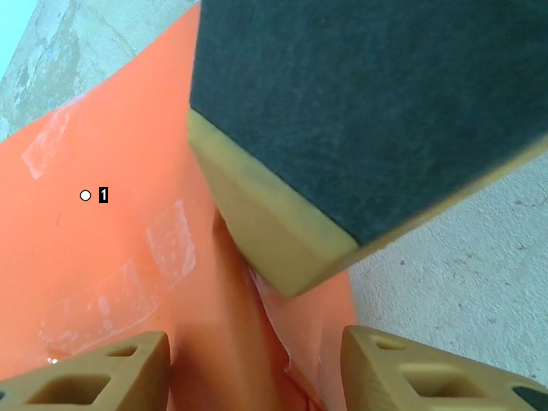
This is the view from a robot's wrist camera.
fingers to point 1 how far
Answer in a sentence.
It's 7.3 cm.
